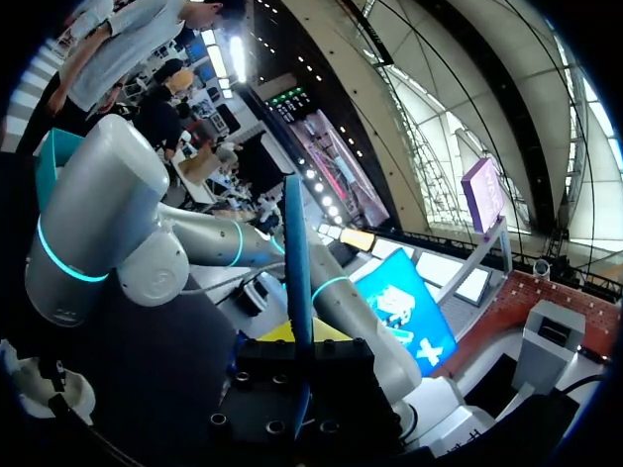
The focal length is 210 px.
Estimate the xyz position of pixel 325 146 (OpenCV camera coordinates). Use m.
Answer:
(0.465, -2.875, 6.537)

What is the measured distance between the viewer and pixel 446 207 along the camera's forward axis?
505.9cm

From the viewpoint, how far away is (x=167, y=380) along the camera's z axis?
357 millimetres

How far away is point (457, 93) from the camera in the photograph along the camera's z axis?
3.084 meters

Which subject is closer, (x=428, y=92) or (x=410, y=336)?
(x=410, y=336)

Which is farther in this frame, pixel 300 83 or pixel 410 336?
pixel 300 83

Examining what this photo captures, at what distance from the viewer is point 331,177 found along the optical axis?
261.86 inches

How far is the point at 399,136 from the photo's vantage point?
5391 mm

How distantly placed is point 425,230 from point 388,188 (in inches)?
74.26

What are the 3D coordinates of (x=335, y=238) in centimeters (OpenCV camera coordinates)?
(71.5, 16.3, 628.8)

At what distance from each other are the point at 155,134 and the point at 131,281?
1.885 m

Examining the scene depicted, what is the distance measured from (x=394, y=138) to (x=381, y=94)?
1.402 m

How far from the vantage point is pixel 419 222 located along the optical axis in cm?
627.8

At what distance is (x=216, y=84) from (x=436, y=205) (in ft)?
25.964

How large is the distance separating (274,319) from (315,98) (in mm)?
6898

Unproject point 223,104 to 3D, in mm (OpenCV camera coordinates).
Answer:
(-2976, -4435, 5709)

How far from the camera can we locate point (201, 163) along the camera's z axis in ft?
5.642

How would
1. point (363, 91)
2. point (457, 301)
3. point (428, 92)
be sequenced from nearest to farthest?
point (457, 301)
point (428, 92)
point (363, 91)

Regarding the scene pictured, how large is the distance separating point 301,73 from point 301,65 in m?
0.310

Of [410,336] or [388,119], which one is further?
[388,119]

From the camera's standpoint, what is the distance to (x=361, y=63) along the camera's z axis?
439.2cm

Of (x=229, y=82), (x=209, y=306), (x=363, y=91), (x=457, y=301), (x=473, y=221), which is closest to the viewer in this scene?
(x=209, y=306)

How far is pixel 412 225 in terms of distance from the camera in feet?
20.890
